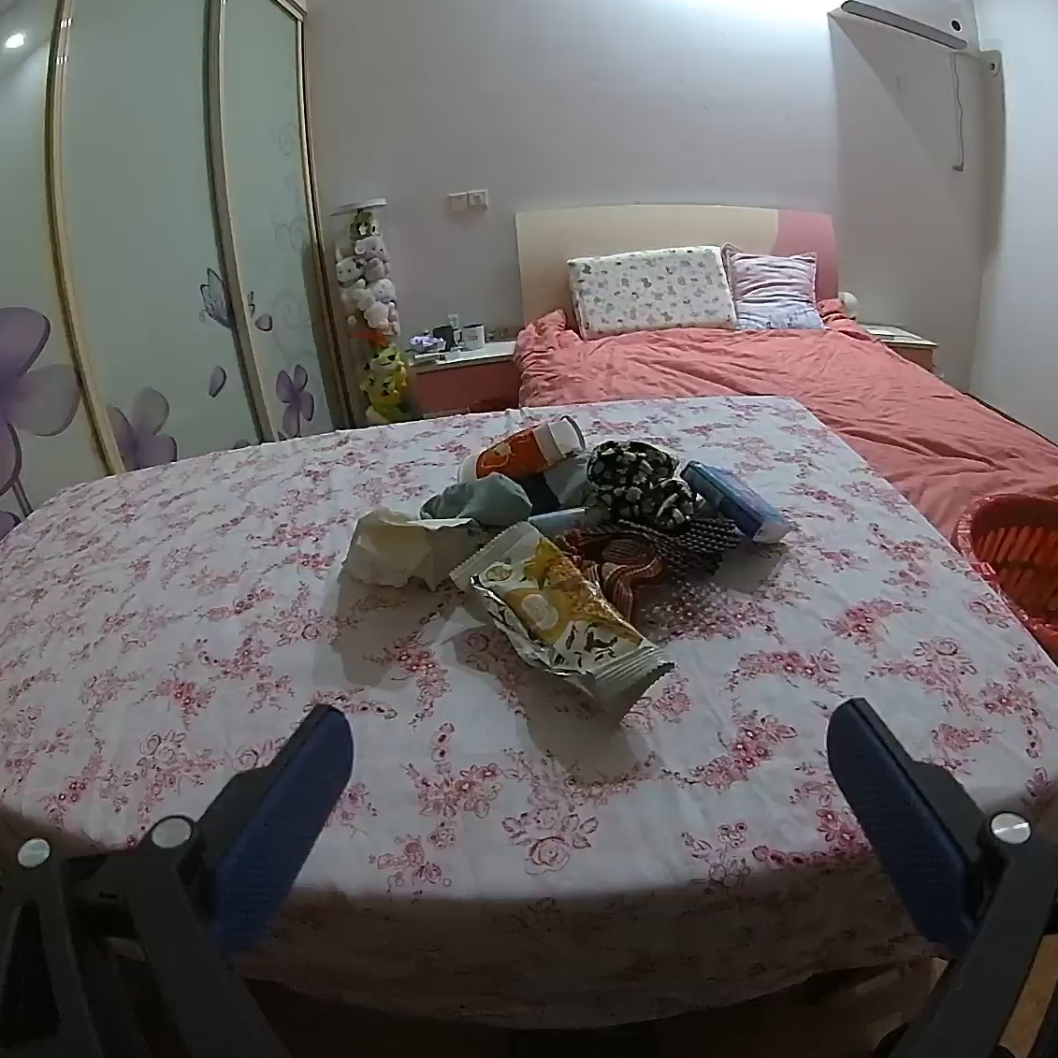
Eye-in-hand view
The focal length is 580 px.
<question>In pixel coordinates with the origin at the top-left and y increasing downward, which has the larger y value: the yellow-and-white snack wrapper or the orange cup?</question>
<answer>The yellow-and-white snack wrapper</answer>
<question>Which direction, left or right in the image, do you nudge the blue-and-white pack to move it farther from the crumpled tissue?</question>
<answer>Right</answer>
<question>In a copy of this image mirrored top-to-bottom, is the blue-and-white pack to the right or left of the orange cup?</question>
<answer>Right</answer>
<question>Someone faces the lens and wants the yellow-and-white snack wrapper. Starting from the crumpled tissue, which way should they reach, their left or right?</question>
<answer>Left</answer>
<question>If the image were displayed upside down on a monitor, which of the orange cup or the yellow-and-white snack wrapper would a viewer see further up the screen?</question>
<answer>The yellow-and-white snack wrapper</answer>
